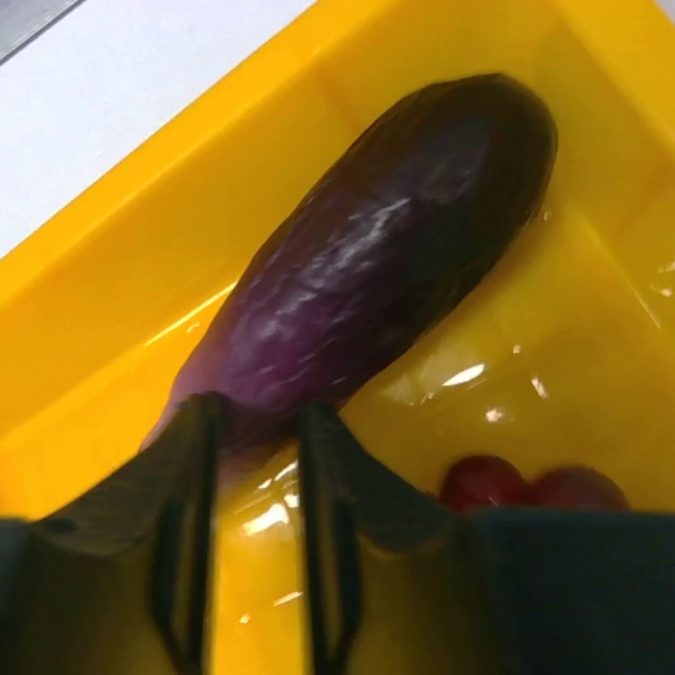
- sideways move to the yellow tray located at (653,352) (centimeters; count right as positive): +9
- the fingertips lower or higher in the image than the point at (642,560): higher
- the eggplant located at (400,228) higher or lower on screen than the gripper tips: higher
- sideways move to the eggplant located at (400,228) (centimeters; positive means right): +3
